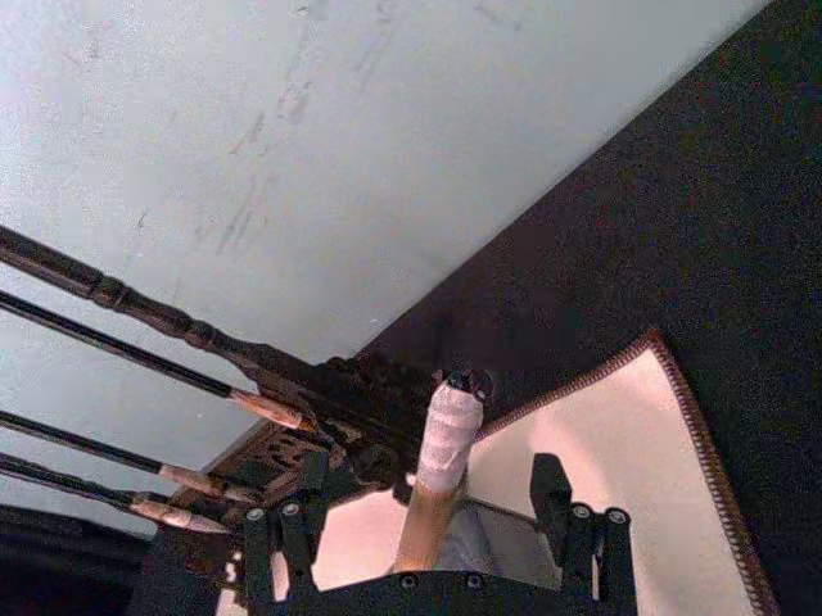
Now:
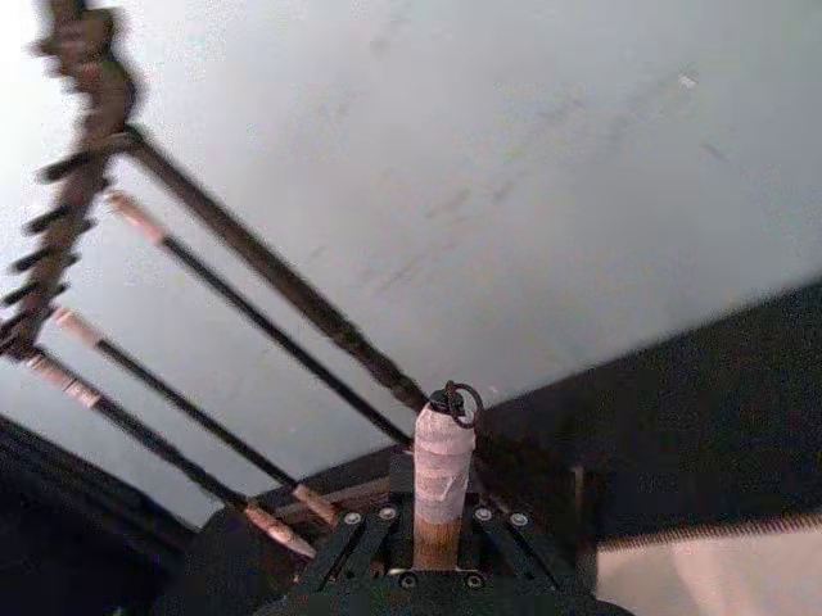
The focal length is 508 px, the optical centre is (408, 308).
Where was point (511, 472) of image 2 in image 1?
[351, 392]
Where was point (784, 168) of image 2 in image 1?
[558, 16]
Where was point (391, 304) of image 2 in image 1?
[238, 258]
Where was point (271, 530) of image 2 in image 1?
[166, 518]
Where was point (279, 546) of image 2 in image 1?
[180, 530]
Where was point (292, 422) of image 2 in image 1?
[196, 407]
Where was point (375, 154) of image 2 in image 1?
[151, 96]
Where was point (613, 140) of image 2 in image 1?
[384, 22]
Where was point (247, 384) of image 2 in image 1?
[134, 380]
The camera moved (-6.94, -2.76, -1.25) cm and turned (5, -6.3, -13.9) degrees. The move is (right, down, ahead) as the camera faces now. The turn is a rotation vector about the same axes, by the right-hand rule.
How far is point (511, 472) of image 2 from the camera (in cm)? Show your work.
Match in image 1: (351, 392)
Lens distortion: small
Corrected for the turn = (351, 392) rotated by (-5, 6.3, 13.9) degrees = (382, 427)
Disparity in x = 382 - 511 = -129 px
Pixels from centre = 382 - 408 = -26 px
Depth = (focal length · move right - pixels from centre · move ahead) / disparity = (508 · (-6.94) - (-26) · (-1.25)) / (-129) = (-3525.52 - 32.5) / (-129) = -3558.02 / (-129) = 27.6 cm
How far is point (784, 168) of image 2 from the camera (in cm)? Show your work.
Match in image 1: (558, 16)
Lens distortion: small
Corrected for the turn = (558, 16) rotated by (-5, 6.3, 13.9) degrees = (675, 111)
Disparity in x = 675 - 784 = -109 px
Pixels from centre = 675 - 408 = 267 px
Depth = (focal length · move right - pixels from centre · move ahead) / disparity = (508 · (-6.94) - 267 · (-1.25)) / (-109) = (-3525.52 - (-333.75)) / (-109) = -3191.77 / (-109) = 29.3 cm
